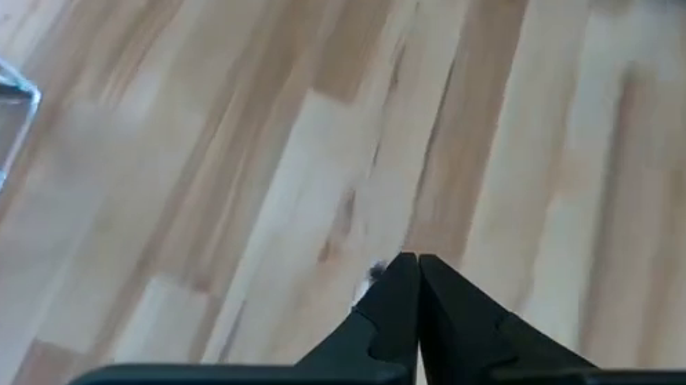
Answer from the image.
Operator: Need the farther of the surface at <235, 300> and the surface at <394, 13> from the camera.
Robot: the surface at <394, 13>
Operator: Is the surface at <681, 87> more remote from the camera than the surface at <166, 340>? Reply YES or NO.
Robot: YES
Operator: how about the surface at <312, 98>, is it farther than 610 millimetres from the camera
Reply YES or NO.
Robot: NO
Operator: Find the distance between the surface at <446, 42> and the camera. (Unit: millimetres)
Robot: around 321 millimetres
Operator: How far back from the lens is the surface at <402, 2>? (Unit: millimetres)
Robot: around 324 millimetres
Operator: Compute the norm of the vector from the surface at <394, 13> to the surface at <166, 340>. (Unit: millimetres)
Robot: around 259 millimetres
